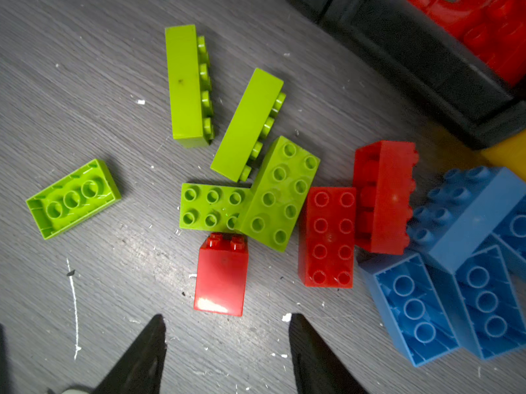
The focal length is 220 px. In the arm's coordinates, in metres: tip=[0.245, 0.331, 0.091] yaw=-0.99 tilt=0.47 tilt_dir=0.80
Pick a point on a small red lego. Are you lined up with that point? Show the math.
Small red lego: pixel (224, 256)
Going straight down, the gripper lands at: (235, 283)
Gap right in the picture ≈ -0.008 m
Gap up in the picture ≈ 0.016 m
Picture right, in the arm's axes = (cos(yaw), sin(yaw)) = (cos(-0.99), sin(-0.99)) = (0.549, -0.836)
Picture up, in the arm's axes = (-sin(yaw), cos(yaw)) = (0.836, 0.549)
Move = gap right · picture right + gap up · picture up = -0.008 · (0.549, -0.836) + 0.016 · (0.836, 0.549) = (0.009, 0.015) m
Goal = tip + move = (0.245, 0.331) + (0.009, 0.015) = (0.254, 0.346) m
Distance to move = √(0.009² + 0.015²) = 0.017 m
Lined up (within 0.02 m)? 0.017 < 0.02, so yes
